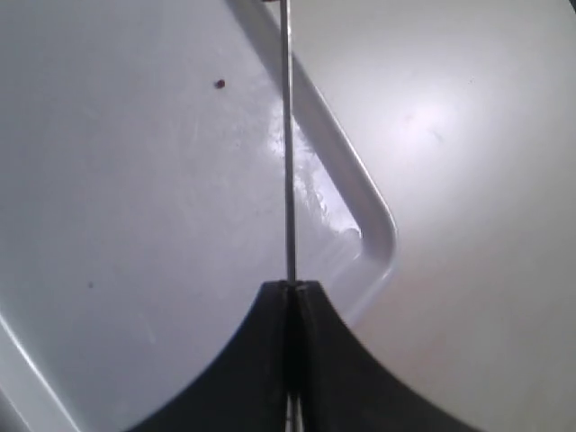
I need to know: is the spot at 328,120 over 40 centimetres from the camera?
no
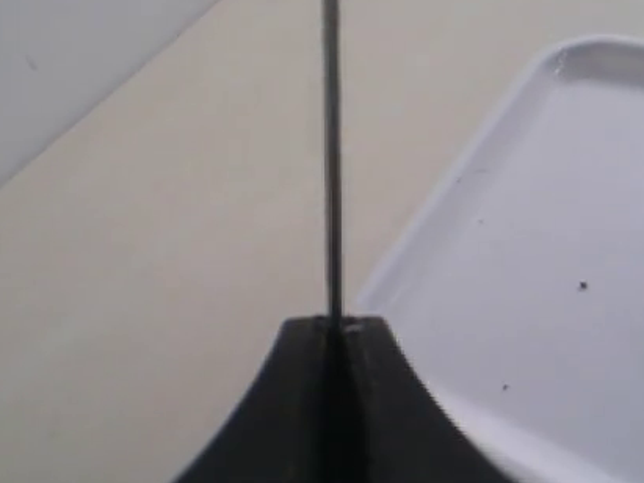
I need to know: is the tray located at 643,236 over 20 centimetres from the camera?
yes
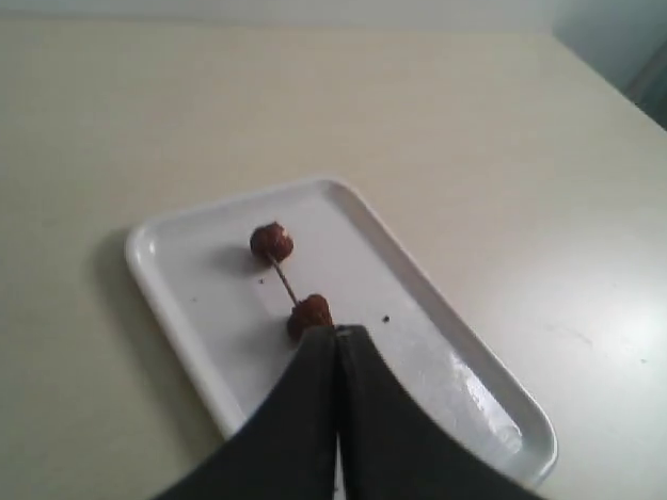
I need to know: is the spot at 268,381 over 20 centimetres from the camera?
yes
